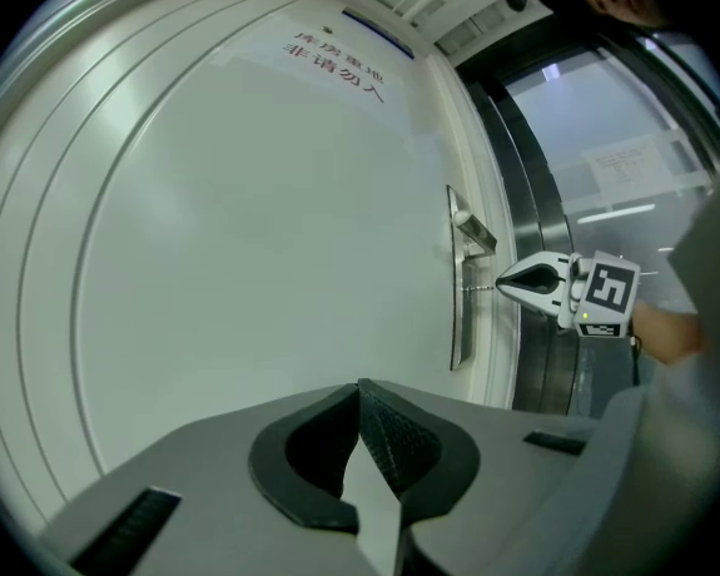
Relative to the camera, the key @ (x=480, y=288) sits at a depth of 328 millimeters.
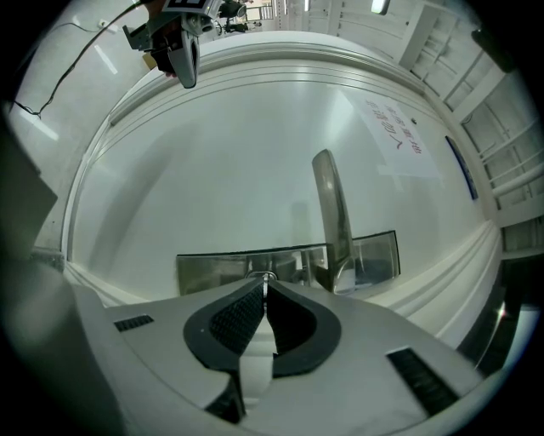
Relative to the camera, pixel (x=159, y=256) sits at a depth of 167 millimeters.
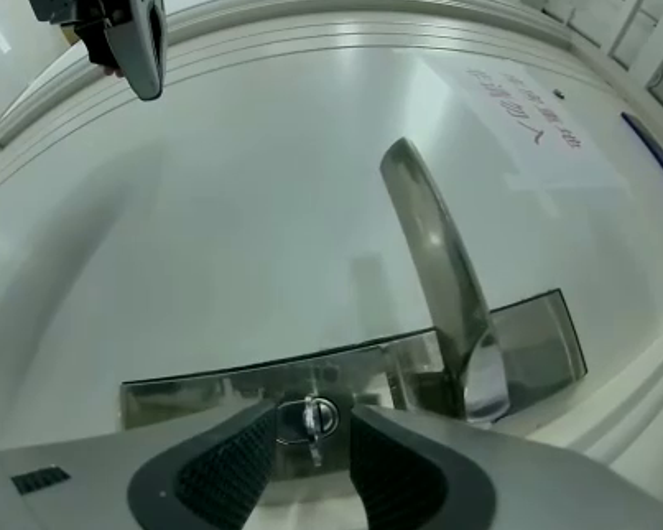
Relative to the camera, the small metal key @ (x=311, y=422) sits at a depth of 124 millimeters.
